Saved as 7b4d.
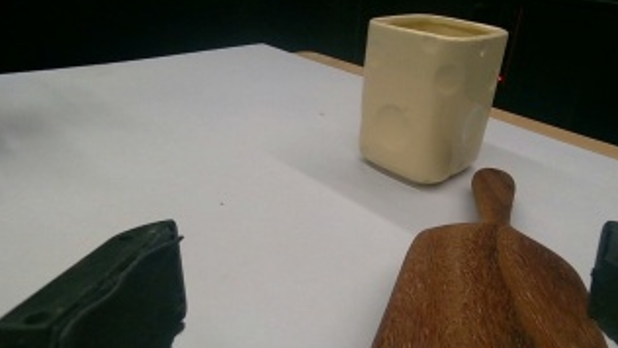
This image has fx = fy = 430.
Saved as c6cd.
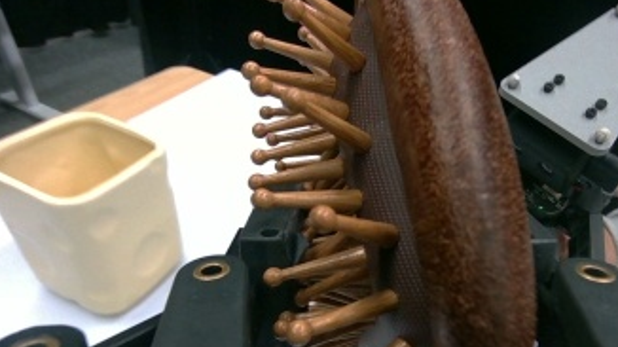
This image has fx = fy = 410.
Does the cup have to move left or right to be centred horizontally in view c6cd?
right

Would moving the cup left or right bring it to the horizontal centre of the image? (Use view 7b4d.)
left

